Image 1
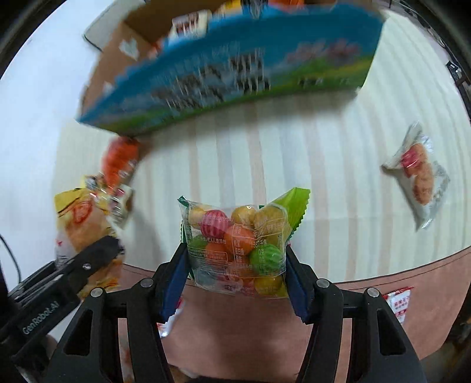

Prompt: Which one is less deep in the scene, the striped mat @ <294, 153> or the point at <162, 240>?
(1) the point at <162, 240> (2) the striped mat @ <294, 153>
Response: 2

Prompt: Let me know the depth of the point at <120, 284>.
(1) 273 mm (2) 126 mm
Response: 1

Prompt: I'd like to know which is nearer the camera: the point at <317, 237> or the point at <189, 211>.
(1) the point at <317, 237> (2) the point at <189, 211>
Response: 2

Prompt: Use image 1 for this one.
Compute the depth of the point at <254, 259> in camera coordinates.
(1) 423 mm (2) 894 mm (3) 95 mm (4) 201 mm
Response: 3

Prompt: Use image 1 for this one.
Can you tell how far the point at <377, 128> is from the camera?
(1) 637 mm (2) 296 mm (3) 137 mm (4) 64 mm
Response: 3

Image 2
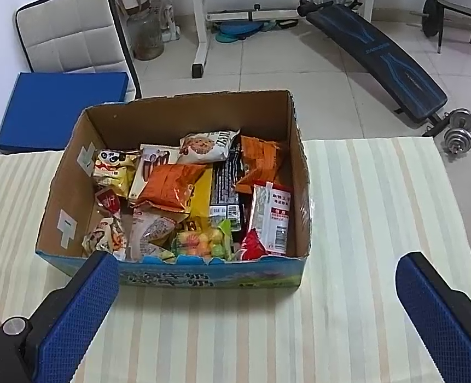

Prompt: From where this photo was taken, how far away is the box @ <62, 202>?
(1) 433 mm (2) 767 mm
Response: 1

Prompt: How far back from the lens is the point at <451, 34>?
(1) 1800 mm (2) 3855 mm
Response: 1

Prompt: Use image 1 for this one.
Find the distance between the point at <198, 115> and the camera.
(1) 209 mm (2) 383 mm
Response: 1

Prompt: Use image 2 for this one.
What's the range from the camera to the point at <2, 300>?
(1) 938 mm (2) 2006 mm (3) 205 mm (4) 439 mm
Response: 4

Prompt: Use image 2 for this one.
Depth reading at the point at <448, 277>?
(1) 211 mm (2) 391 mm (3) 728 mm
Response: 2

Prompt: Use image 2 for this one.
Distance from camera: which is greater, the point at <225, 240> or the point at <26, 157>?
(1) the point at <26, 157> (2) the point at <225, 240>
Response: 1

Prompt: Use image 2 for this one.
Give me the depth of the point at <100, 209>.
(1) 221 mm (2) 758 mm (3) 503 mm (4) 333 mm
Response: 3

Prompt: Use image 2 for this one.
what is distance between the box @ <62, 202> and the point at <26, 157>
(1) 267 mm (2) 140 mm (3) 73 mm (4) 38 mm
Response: 1

